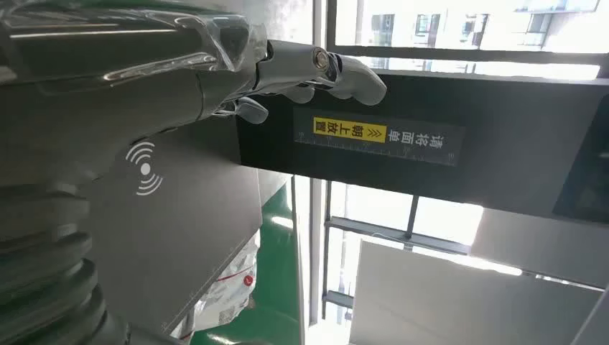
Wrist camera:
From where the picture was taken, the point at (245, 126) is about 14.6 inches away.
